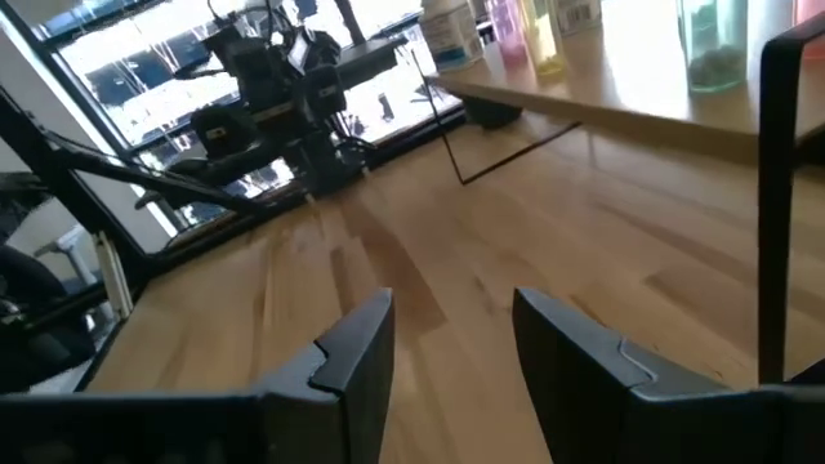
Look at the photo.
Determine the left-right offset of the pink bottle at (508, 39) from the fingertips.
right: 6.6 centimetres
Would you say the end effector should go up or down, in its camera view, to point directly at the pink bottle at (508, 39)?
up
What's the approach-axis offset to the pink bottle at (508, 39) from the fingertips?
30.5 centimetres
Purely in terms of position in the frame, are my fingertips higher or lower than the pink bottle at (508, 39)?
lower
